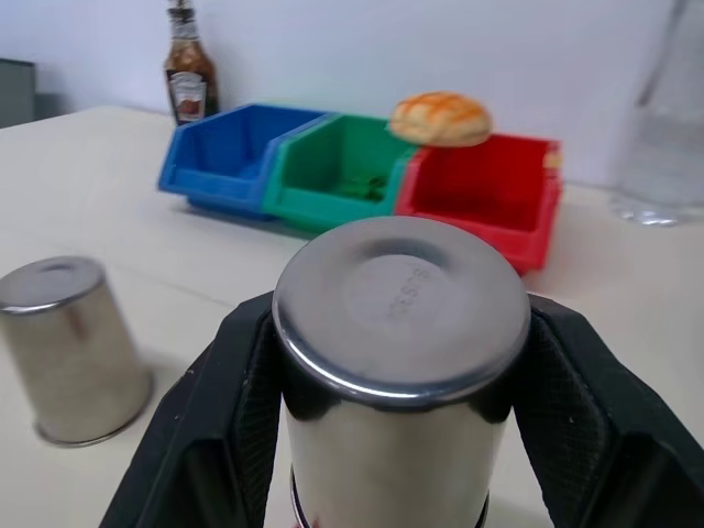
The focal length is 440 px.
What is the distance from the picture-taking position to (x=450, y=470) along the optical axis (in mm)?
76

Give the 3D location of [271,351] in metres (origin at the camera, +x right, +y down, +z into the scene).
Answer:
(-0.013, 0.016, 0.079)

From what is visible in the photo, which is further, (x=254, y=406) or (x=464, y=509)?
(x=464, y=509)

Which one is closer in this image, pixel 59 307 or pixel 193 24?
pixel 59 307

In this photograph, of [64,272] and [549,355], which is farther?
[64,272]

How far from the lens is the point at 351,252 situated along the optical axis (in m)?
0.090

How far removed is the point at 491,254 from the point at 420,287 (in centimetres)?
1.8

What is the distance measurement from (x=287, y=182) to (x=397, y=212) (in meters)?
0.119

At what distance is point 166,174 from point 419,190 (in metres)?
0.262

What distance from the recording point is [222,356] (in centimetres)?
7.0

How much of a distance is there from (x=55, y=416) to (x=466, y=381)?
9.42 inches

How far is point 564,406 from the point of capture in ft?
0.220

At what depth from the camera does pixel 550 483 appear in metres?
0.073

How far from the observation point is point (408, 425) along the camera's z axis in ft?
0.217

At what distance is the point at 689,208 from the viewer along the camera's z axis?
47.8 cm

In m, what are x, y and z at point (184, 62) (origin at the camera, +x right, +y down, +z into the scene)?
(-0.254, -0.318, 0.688)

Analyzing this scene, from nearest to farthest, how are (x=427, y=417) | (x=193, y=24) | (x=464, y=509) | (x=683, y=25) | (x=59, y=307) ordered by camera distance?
(x=427, y=417)
(x=464, y=509)
(x=59, y=307)
(x=683, y=25)
(x=193, y=24)

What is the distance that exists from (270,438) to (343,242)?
41mm

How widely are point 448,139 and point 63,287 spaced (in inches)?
13.54

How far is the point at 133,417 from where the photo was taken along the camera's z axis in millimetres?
242

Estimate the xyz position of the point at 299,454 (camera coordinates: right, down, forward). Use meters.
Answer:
(-0.009, 0.038, 0.087)

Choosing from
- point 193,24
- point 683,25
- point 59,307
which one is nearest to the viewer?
point 59,307

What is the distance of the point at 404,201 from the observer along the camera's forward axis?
1.251ft
